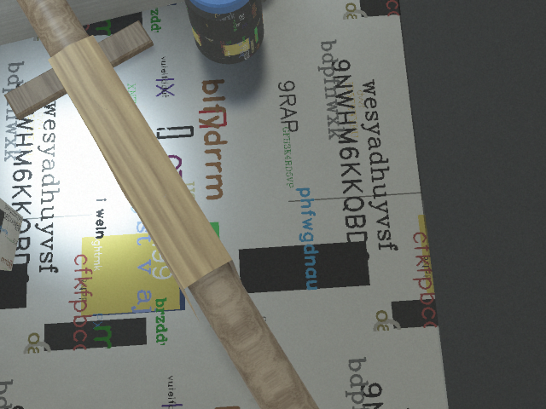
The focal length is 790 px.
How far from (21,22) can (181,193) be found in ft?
1.463

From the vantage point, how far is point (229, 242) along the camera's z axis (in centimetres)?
77.5

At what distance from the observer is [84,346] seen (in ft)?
2.460

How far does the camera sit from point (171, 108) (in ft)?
2.683

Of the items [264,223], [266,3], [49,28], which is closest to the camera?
[49,28]

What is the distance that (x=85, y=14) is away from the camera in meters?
0.832

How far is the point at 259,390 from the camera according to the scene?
43.4cm

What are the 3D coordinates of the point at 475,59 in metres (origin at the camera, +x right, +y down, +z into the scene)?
(0.406, -0.291, 1.587)

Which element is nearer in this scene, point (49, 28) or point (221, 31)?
point (49, 28)

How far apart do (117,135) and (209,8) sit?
0.289 m

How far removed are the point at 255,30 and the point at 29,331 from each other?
0.366m

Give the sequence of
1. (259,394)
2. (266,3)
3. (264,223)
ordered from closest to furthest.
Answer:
(259,394), (264,223), (266,3)

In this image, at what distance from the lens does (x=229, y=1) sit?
0.722 meters

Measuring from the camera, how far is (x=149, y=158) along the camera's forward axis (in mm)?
470

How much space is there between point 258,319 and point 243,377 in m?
0.033

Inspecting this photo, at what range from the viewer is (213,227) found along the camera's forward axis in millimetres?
780

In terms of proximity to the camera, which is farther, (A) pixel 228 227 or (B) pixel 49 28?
(A) pixel 228 227

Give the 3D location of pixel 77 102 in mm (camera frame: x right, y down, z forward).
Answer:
(-120, -62, 484)

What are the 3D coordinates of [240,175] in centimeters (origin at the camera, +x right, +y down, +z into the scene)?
(-3.3, -3.0, 79.4)

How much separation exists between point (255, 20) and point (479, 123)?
0.881 m

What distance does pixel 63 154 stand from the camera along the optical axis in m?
0.807

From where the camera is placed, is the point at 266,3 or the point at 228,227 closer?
the point at 228,227

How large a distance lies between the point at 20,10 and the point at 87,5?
66 mm
